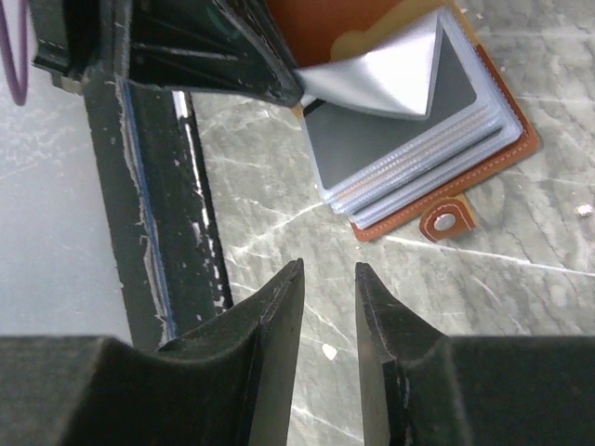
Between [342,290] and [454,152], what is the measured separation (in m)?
0.105

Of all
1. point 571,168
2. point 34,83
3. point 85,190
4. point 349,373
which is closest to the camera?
point 571,168

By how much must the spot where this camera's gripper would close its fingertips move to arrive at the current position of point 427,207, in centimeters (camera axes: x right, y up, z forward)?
(5.5, 2.6, 5.2)

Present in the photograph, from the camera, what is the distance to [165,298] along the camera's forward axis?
333 mm

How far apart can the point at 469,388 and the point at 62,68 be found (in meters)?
0.174

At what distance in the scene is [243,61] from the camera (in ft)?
0.596

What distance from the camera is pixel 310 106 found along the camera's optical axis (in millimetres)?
214

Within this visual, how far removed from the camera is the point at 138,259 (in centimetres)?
34.6

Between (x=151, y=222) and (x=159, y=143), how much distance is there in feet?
0.206

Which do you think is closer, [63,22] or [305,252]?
[63,22]

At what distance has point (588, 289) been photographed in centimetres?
16.6

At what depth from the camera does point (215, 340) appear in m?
0.079

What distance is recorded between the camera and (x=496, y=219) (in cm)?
18.7

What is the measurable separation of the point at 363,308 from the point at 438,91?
122mm

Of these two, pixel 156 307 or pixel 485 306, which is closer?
pixel 485 306

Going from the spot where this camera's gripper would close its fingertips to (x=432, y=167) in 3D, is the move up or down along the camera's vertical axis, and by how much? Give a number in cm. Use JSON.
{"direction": "up", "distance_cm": 4.5}

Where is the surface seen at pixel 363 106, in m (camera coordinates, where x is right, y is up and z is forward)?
(0.031, 0.055, 0.187)

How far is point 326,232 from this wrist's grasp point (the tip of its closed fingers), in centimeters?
9.7

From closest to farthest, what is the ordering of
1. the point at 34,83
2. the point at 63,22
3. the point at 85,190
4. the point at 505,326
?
1. the point at 63,22
2. the point at 505,326
3. the point at 85,190
4. the point at 34,83

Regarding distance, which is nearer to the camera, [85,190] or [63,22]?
[63,22]

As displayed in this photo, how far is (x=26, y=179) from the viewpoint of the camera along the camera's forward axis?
17.81 inches

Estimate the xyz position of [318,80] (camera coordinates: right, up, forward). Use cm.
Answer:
(1.0, 6.8, 19.2)

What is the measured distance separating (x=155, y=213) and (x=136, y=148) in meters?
0.055

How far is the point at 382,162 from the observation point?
0.188 metres

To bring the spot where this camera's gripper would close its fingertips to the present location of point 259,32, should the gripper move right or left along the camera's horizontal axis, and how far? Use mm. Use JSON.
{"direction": "left", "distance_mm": 27}

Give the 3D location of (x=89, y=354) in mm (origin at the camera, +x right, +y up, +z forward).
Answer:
(-17, -11, 35)

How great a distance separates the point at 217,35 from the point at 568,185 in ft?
0.544
